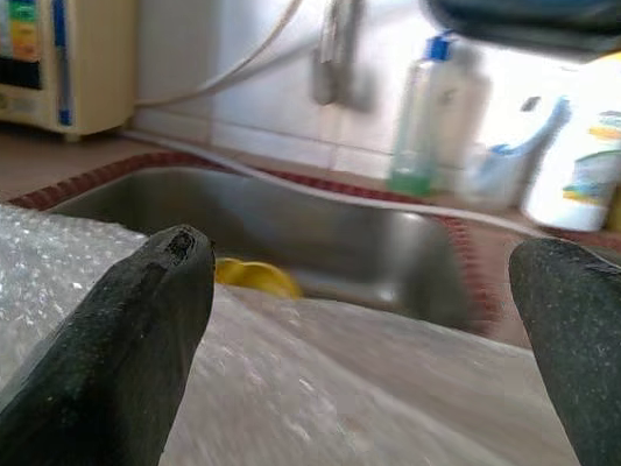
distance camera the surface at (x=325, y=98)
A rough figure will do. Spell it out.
Six hundred twenty-one millimetres

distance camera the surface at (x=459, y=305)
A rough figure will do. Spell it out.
Four hundred thirty-five millimetres

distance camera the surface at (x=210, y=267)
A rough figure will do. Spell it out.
Ninety-seven millimetres

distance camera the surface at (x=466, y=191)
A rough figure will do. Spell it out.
Six hundred eight millimetres

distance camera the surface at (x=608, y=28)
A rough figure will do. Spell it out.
Four hundred ninety-nine millimetres

